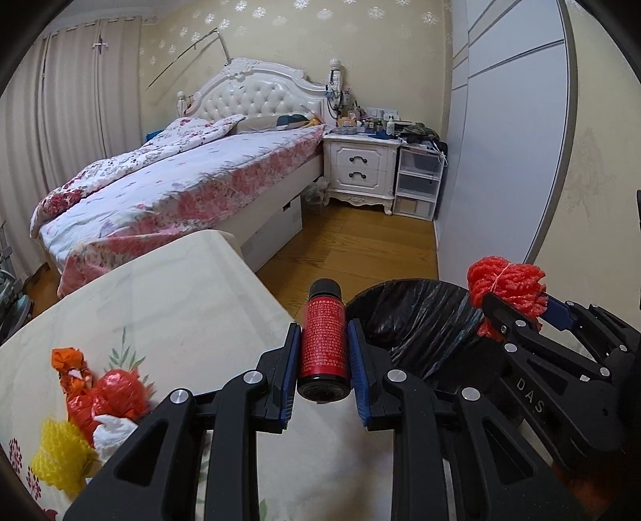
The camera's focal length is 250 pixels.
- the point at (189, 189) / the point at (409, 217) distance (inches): 60.7
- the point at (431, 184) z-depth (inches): 62.0
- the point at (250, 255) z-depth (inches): 46.0
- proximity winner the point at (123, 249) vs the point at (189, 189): point at (123, 249)
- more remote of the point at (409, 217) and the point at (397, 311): point at (409, 217)
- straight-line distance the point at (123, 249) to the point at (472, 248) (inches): 40.8
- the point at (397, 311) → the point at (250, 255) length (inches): 37.3
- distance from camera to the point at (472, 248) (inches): 29.3
